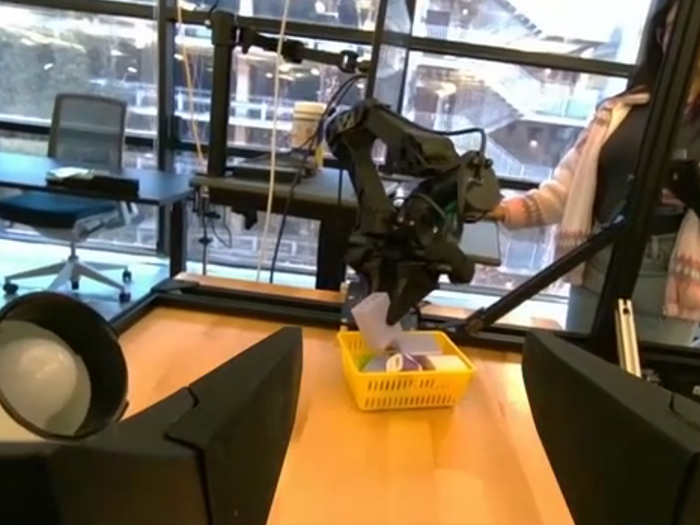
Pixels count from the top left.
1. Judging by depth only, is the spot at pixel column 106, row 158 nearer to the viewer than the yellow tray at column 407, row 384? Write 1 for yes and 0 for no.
0
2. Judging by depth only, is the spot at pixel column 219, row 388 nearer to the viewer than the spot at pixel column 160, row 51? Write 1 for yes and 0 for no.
1
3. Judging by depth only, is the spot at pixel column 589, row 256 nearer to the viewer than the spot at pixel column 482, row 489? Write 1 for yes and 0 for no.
0
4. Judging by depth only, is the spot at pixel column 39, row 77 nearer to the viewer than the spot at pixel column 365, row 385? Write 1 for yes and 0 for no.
0
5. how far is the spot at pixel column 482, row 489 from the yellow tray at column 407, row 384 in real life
0.143 m
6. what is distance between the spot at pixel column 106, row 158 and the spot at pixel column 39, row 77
1.029 m
